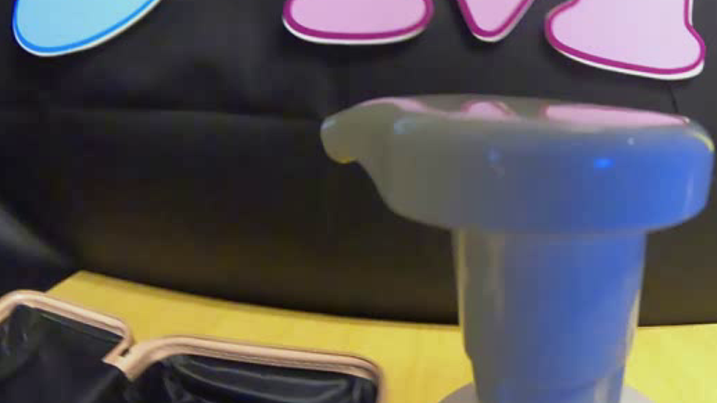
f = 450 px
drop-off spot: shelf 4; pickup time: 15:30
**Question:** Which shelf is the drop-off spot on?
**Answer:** The drop-off spot is on shelf 4.

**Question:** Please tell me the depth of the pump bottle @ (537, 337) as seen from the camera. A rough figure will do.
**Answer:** 0.05 meters

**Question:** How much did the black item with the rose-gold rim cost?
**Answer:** I can't tell its price from the photo.

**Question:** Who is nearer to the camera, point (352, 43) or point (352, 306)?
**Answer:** point (352, 43)

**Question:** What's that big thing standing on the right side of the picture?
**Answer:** It looks like the pump top of a dispenser bottle.

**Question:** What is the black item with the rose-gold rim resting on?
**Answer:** It is resting on a yellow, wood-look surface.

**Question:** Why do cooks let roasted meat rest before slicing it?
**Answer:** Resting helps the meat hold on to its juices when it is cut.

